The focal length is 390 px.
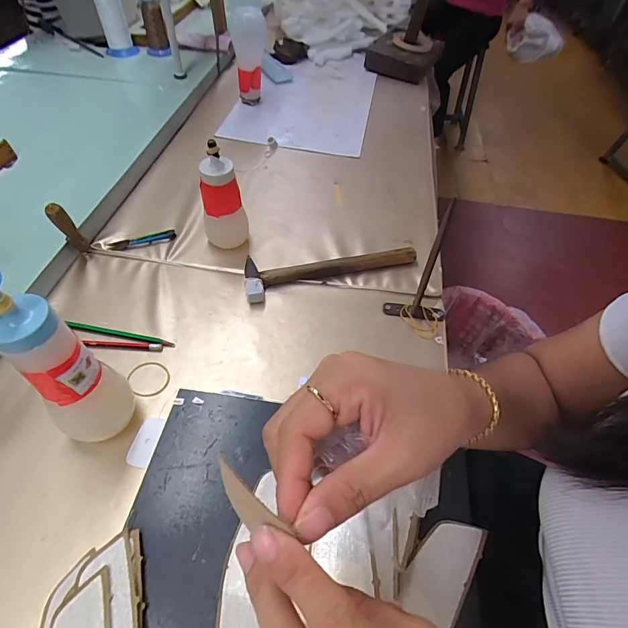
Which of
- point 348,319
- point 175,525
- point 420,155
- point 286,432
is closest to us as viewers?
point 286,432

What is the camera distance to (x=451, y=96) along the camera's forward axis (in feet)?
6.568

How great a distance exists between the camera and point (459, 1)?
176.3 centimetres

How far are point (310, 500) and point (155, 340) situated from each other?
14.56 inches

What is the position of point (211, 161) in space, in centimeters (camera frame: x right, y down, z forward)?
(-13.2, -19.7, 50.0)

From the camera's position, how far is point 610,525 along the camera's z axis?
217mm

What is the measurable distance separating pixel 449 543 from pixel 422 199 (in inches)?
22.74

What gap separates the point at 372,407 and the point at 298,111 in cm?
87.6

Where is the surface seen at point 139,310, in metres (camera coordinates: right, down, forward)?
(-0.227, -0.004, 0.505)

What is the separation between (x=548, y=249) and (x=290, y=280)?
1591mm

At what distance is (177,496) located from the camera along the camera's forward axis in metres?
0.352

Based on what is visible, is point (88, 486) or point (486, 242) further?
point (486, 242)

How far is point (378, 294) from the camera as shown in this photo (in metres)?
0.544

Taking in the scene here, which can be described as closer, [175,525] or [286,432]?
[286,432]

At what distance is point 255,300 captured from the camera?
1.714 ft

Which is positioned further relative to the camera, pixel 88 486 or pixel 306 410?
pixel 88 486

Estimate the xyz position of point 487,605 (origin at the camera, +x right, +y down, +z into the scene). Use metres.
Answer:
(0.148, 0.248, 0.330)

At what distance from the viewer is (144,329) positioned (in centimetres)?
48.5

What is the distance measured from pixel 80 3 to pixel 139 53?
0.147 meters

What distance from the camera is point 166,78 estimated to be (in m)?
0.896

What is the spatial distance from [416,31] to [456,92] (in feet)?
3.290

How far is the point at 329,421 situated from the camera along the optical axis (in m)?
0.173

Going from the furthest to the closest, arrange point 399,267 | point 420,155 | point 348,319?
1. point 420,155
2. point 399,267
3. point 348,319
